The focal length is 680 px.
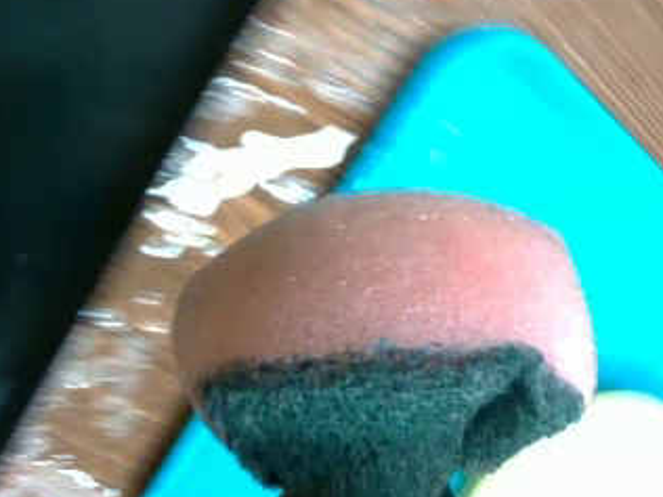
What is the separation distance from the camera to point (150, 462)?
292 millimetres

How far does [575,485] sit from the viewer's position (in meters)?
0.378

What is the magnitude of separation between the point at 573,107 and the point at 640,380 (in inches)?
6.84

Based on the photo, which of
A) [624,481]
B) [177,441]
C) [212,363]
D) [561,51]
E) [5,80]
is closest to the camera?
[212,363]

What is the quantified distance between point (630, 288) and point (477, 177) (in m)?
0.126

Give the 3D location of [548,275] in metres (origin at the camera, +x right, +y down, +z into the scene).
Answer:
(0.026, 0.003, 0.081)

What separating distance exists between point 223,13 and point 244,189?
0.230 ft

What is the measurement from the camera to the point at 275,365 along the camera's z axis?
0.223 ft

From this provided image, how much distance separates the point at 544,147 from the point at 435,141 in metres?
0.064

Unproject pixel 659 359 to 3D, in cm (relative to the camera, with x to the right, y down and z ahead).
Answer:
(19.6, 6.6, 39.8)

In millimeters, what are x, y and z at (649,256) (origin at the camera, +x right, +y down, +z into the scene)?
(181, 5, 378)

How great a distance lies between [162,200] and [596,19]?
0.233 metres

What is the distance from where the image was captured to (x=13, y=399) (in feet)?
0.862

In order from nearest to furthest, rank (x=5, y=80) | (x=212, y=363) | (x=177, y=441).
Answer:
(x=212, y=363)
(x=5, y=80)
(x=177, y=441)

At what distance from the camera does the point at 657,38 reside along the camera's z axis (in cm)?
35.5

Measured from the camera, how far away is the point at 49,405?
10.68 inches

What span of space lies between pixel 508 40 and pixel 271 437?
0.275 meters

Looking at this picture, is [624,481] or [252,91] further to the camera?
[624,481]

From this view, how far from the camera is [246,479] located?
30.8cm

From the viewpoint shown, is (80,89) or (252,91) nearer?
(80,89)

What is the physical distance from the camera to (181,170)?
0.896ft

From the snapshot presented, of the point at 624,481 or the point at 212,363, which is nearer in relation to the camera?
the point at 212,363

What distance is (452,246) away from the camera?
0.248ft
